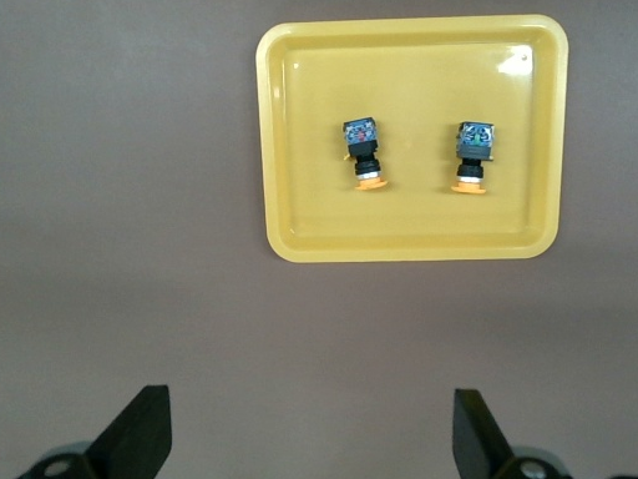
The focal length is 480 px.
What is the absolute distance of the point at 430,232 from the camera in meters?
0.572

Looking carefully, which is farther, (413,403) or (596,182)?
(413,403)

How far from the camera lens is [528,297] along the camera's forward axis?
0.575 meters

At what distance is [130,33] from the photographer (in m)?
0.555

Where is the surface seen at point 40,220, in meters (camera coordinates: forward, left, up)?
(0.617, 0.346, 0.025)

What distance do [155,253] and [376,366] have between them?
1.022 ft

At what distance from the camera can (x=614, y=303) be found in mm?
565

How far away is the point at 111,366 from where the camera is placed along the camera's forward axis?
0.652m

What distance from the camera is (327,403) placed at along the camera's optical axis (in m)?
0.633

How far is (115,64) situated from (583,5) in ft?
1.744

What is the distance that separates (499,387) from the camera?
1.981 feet

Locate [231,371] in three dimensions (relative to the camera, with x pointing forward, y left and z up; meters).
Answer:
(0.637, 0.113, -0.170)

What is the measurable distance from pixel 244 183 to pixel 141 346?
255 mm

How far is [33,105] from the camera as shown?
0.586 meters

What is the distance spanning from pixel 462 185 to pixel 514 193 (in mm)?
73

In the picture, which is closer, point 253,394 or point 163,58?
point 163,58

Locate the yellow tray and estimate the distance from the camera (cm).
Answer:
(408, 246), 56.0 cm

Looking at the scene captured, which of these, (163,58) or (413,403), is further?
(413,403)
